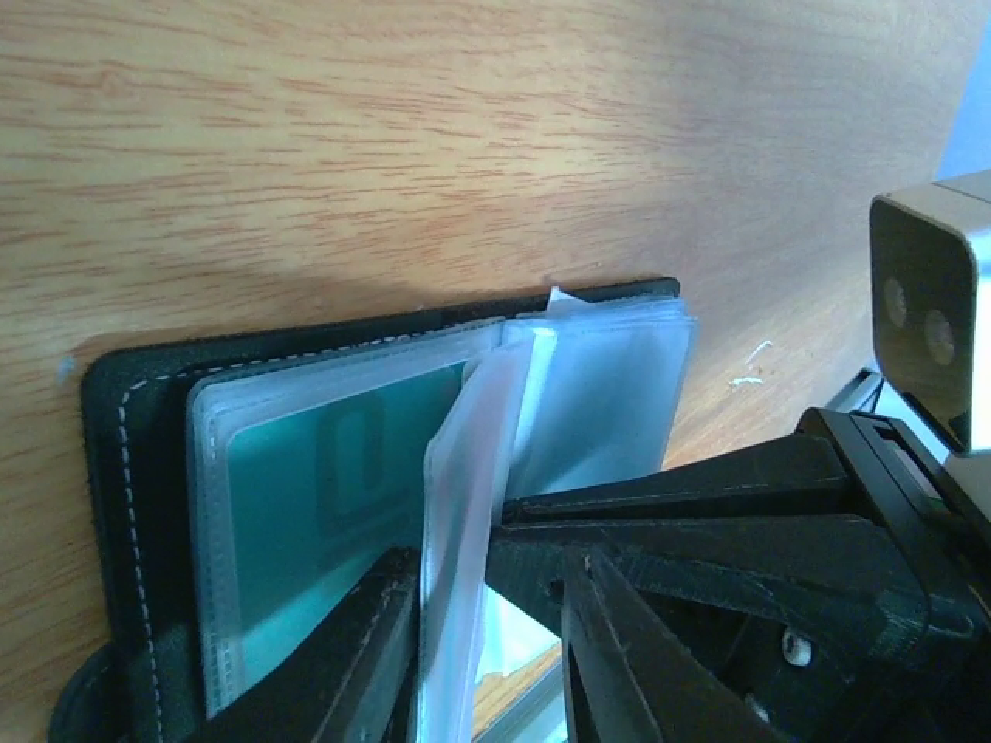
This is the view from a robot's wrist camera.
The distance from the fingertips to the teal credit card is 31 mm.
